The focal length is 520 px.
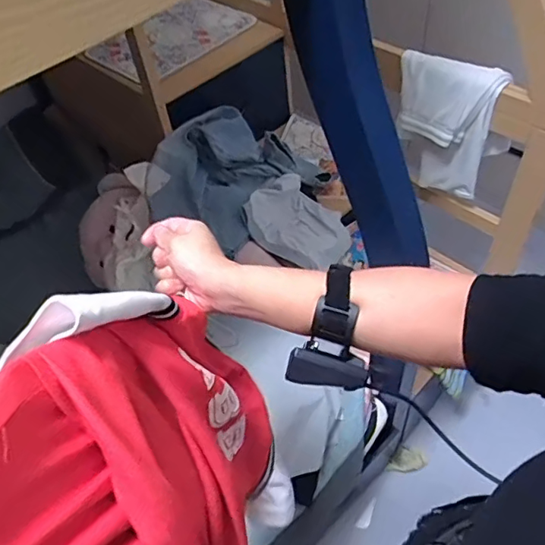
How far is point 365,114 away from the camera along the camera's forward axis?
71.5 cm

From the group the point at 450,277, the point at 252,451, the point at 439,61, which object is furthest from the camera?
the point at 439,61

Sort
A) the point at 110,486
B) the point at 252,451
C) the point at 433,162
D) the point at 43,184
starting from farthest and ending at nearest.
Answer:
the point at 43,184 → the point at 433,162 → the point at 252,451 → the point at 110,486

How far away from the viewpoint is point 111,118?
1270 millimetres

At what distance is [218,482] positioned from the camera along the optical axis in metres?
0.474

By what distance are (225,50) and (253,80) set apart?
0.355 feet

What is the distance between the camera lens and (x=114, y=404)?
0.349 m

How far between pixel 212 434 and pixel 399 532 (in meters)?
1.050

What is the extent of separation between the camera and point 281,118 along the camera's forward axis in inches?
56.86

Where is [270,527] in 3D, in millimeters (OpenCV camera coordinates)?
(-2, 315, 645)

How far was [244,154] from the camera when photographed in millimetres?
1264

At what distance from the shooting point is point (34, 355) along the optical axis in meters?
0.307

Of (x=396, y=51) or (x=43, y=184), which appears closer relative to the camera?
(x=396, y=51)

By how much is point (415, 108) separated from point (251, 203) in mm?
410

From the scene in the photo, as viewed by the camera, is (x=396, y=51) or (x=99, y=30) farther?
(x=396, y=51)

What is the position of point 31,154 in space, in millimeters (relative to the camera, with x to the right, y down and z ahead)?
(-717, -351, 1551)

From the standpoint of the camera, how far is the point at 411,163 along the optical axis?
125.3 cm

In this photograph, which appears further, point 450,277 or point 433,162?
point 433,162

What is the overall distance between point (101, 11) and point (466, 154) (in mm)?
903

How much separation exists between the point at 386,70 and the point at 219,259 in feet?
2.800

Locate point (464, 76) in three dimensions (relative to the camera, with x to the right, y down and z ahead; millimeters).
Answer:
(384, -392, 1041)

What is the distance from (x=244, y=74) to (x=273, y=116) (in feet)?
0.451

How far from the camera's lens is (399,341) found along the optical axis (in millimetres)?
432
